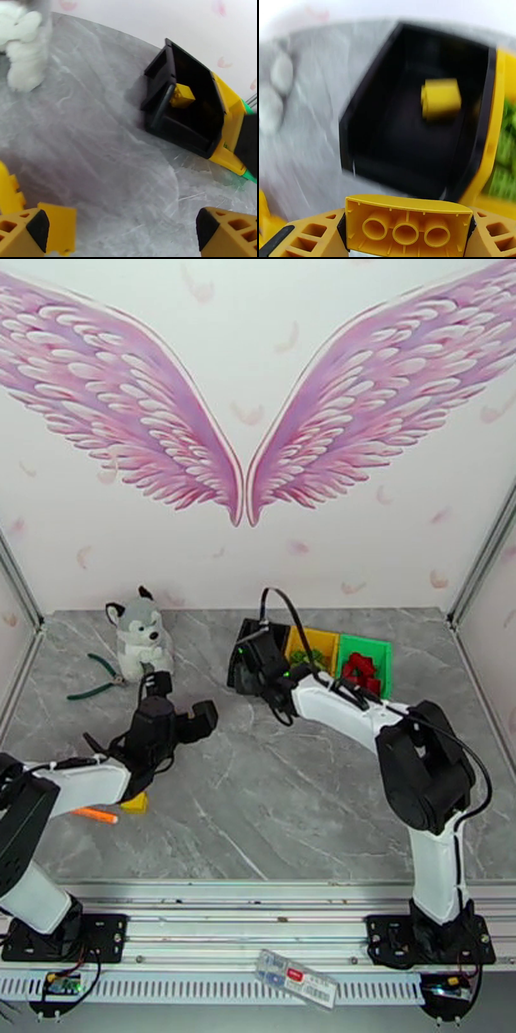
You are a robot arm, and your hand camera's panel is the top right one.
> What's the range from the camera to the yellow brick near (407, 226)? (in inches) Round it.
Estimated at 3 inches.
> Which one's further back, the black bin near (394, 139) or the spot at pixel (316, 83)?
It's the spot at pixel (316, 83).
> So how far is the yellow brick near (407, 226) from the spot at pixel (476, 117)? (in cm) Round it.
Roughly 12 centimeters.
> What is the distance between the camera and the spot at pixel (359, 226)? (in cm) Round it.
7 centimeters, roughly.
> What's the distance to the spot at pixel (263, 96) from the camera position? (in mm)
It's roughly 209 millimeters from the lens.
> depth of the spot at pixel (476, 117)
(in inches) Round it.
It's 6 inches away.
